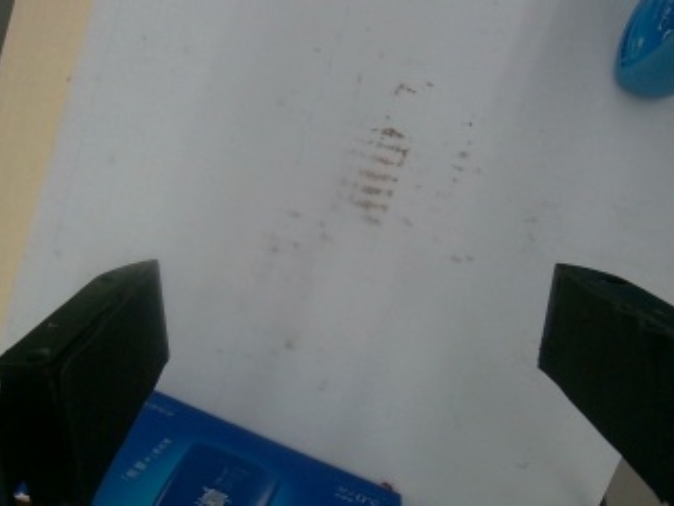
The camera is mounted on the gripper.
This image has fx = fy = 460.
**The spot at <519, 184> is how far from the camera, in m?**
0.338 m

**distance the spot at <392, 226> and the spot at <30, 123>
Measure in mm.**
323 mm

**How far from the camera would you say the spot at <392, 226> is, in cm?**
34.7 cm

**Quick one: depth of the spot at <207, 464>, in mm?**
304 mm

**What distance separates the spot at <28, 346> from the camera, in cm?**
6.0 cm

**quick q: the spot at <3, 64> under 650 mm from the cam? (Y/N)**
Y

